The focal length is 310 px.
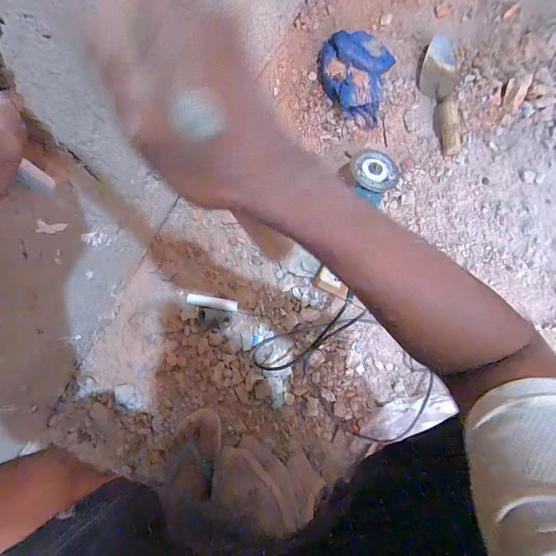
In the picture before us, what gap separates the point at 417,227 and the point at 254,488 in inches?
23.93

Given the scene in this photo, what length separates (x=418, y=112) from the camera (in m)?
0.771

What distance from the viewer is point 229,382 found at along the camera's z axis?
2.127ft

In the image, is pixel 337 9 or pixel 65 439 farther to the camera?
pixel 337 9

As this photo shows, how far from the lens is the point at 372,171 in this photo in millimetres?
652

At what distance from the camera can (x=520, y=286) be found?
0.667 metres

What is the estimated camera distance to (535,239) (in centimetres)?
70.3

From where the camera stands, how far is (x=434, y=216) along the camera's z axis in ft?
2.341

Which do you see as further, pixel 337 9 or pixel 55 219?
pixel 337 9

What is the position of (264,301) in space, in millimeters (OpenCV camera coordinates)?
(-28, 50, 679)

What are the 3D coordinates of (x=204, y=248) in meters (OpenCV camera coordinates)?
(-0.158, -0.064, 0.681)

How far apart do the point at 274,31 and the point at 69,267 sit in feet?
2.128

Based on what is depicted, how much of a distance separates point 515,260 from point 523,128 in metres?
0.322

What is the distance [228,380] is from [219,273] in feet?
0.730

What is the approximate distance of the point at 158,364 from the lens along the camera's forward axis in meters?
0.645

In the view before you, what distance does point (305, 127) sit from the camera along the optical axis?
0.744m

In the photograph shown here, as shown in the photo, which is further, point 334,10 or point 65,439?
point 334,10

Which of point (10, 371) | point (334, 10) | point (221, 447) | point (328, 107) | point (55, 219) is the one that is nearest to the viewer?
point (55, 219)

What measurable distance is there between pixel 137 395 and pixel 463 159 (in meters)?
0.885

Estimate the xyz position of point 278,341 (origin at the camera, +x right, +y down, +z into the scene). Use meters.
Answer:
(0.001, 0.136, 0.669)

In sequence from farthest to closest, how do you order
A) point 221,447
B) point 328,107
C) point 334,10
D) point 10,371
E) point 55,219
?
point 334,10, point 328,107, point 221,447, point 10,371, point 55,219

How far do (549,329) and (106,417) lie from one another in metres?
0.915

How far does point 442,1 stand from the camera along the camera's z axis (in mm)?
855
